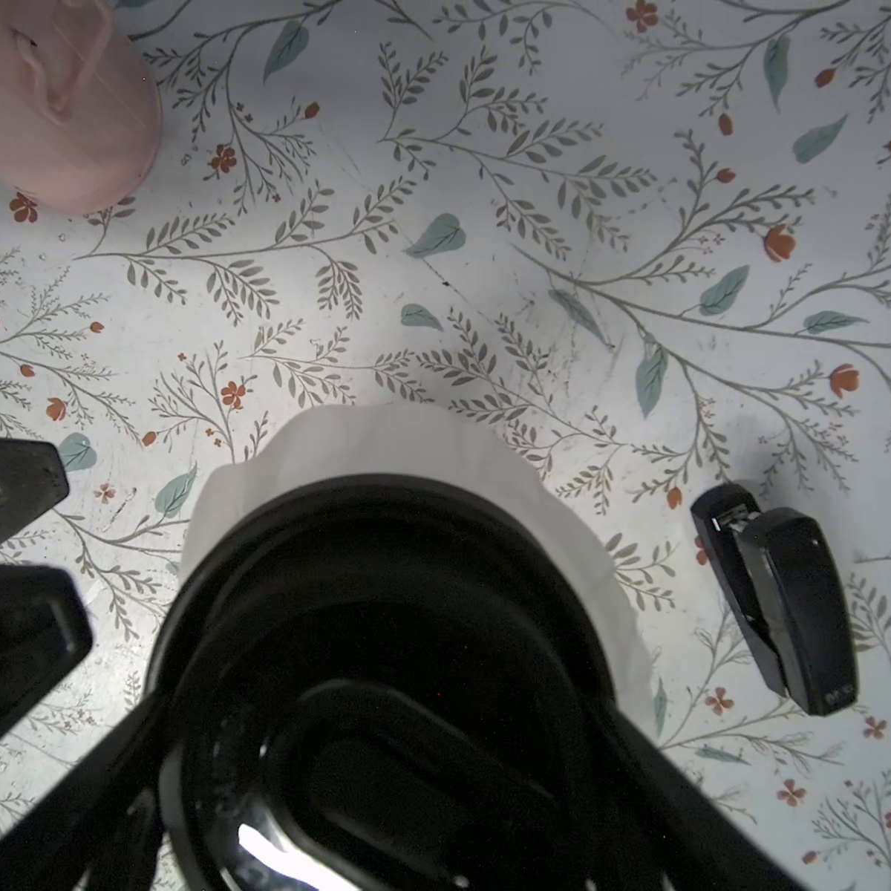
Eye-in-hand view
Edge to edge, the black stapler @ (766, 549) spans 2.2 inches.
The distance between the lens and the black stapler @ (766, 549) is 8.7 inches.
